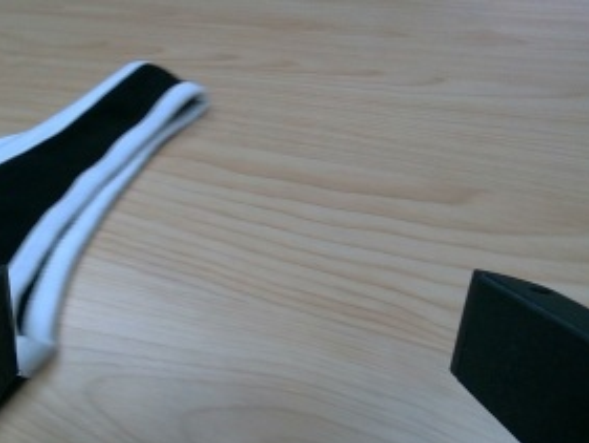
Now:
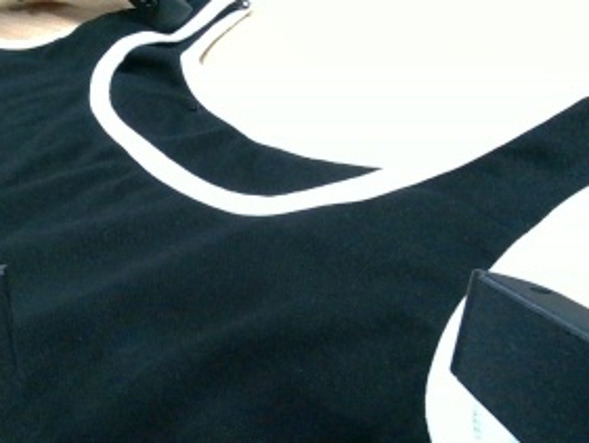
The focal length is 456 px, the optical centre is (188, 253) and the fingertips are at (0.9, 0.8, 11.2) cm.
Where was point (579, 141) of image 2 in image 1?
[140, 96]
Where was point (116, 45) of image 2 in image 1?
out of view
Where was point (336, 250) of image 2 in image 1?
out of view
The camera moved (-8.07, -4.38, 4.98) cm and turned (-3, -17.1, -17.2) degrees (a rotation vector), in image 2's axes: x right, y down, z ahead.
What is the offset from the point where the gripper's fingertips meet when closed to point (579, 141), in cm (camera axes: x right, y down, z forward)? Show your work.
Match in image 1: (140, 96)
Lens distortion: small
Without the rotation = (140, 96) rotated by (3, 17.1, 17.2) degrees = (331, 77)
Shift in x = 331 - 579 = -248 px
Pixels from centre = 331 - 188 = 143 px
Depth = (focal length * move right - pixels from centre * move ahead) / shift = (456 * (-8.07) - 143 * 4.98) / (-248) = (-3679.92 - 712.14) / (-248) = -4392.06 / (-248) = 17.7 cm
Right of the camera = (x - centre x) * depth / focal length = (579 - 188) * 17.7 / 456 = 15.2 cm
Down from the camera = (y - centre y) * depth / focal length = (141 - 253) * 17.7 / 456 = -4.3 cm
From the fingertips = (right, down, depth) - fingertips = (15.2, -4.3, 17.7) - (0.9, 0.8, 11.2) = (14.3, -5.1, 6.5) cm
Between the fingers? no
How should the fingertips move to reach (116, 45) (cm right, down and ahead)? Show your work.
Match in image 1: out of view, so can't triangulate
Depth by eye: about 26.3 cm
Right of the camera = (x - centre x) * depth / focal length = (116 - 188) * 26.3 / 456 = -4.2 cm
Down from the camera = (y - centre y) * depth / focal length = (45 - 253) * 26.3 / 456 = -12.0 cm
From the fingertips = (right, down, depth) - fingertips = (-4.2, -12.0, 26.3) - (0.9, 0.8, 11.2) = (-5.1, -12.8, 15.1) cm
Between the fingers? no
